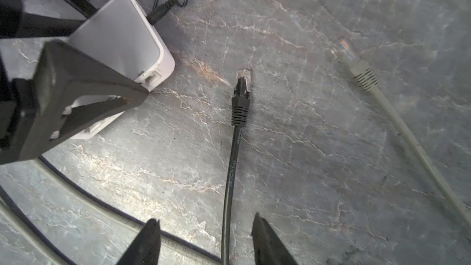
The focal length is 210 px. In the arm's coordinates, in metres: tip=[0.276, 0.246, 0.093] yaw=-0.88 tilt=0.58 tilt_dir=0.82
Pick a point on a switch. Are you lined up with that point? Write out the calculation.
Switch: pixel (124, 39)
Where the gripper would land: (211, 186)
Error right in the image ≈ -0.063 m
Error up in the image ≈ 0.106 m
Image right, in the arm's axes = (cos(yaw), sin(yaw)) = (cos(-0.88), sin(-0.88)) = (0.637, -0.771)
Image up, in the arm's axes = (-sin(yaw), cos(yaw)) = (0.771, 0.637)
Move = error right · image right + error up · image up = -0.063 · (0.637, -0.771) + 0.106 · (0.771, 0.637) = (0.042, 0.116) m
New position = tip + move = (0.276, 0.246) + (0.042, 0.116) = (0.318, 0.362) m
Distance to move = √(0.042² + 0.116²) = 0.123 m
Lined up (within 0.02 m)? 0.123 ≥ 0.02, so no
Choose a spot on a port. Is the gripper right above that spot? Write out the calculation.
Port: pixel (152, 79)
Where the gripper would land: (211, 186)
Error right in the image ≈ -0.043 m
Error up in the image ≈ 0.080 m
Image right, in the arm's axes = (cos(yaw), sin(yaw)) = (cos(-0.88), sin(-0.88)) = (0.637, -0.771)
Image up, in the arm's axes = (-sin(yaw), cos(yaw)) = (0.771, 0.637)
Move = error right · image right + error up · image up = -0.043 · (0.637, -0.771) + 0.080 · (0.771, 0.637) = (0.034, 0.084) m
New position = tip + move = (0.276, 0.246) + (0.034, 0.084) = (0.310, 0.330) m
Distance to move = √(0.034² + 0.084²) = 0.091 m
Lined up (within 0.02 m)? 0.091 ≥ 0.02, so no
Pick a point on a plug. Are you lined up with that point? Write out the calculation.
Plug: pixel (241, 90)
Where the gripper would land: (211, 186)
Error right in the image ≈ 0.025 m
Error up in the image ≈ 0.074 m
Image right, in the arm's axes = (cos(yaw), sin(yaw)) = (cos(-0.88), sin(-0.88)) = (0.637, -0.771)
Image up, in the arm's axes = (-sin(yaw), cos(yaw)) = (0.771, 0.637)
Move = error right · image right + error up · image up = 0.025 · (0.637, -0.771) + 0.074 · (0.771, 0.637) = (0.073, 0.028) m
New position = tip + move = (0.276, 0.246) + (0.073, 0.028) = (0.349, 0.274) m
Distance to move = √(0.073² + 0.028²) = 0.078 m
Lined up (within 0.02 m)? 0.078 ≥ 0.02, so no
